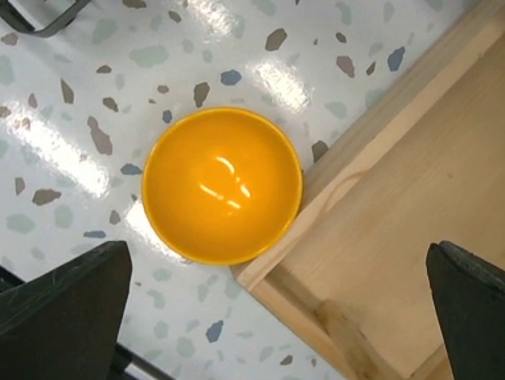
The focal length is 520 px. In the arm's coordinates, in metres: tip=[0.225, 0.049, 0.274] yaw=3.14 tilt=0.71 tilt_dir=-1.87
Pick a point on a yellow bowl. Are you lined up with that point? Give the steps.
Yellow bowl: pixel (222, 183)
Going straight down, the gripper lands at: (199, 146)
Gap right in the image ~ 0.017 m
Gap up in the image ~ -0.029 m
Image right, in the arm's axes = (cos(yaw), sin(yaw)) = (cos(3.14), sin(3.14)) = (-1.000, 0.002)
Image up, in the arm's axes = (-sin(yaw), cos(yaw)) = (-0.002, -1.000)
Move = gap right * image right + gap up * image up = 0.017 * (-1.000, 0.002) + (-0.029) * (-0.002, -1.000) = (-0.017, 0.029) m
New position = tip + move = (0.225, 0.049) + (-0.017, 0.029) = (0.208, 0.078) m
Distance to move = sqrt((-0.017)**2 + 0.029**2) = 0.034 m
Lined up (within 0.02 m)? 0.034 >= 0.02, so no
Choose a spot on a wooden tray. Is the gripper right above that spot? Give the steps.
Wooden tray: pixel (480, 164)
Going straight down, the gripper lands at: (199, 146)
Gap right in the image ~ 0.251 m
Gap up in the image ~ -0.027 m
Image right, in the arm's axes = (cos(yaw), sin(yaw)) = (cos(3.14), sin(3.14)) = (-1.000, 0.002)
Image up, in the arm's axes = (-sin(yaw), cos(yaw)) = (-0.002, -1.000)
Move = gap right * image right + gap up * image up = 0.251 * (-1.000, 0.002) + (-0.027) * (-0.002, -1.000) = (-0.251, 0.028) m
New position = tip + move = (0.225, 0.049) + (-0.251, 0.028) = (-0.026, 0.077) m
Distance to move = sqrt((-0.251)**2 + 0.028**2) = 0.253 m
Lined up (within 0.02 m)? 0.253 >= 0.02, so no
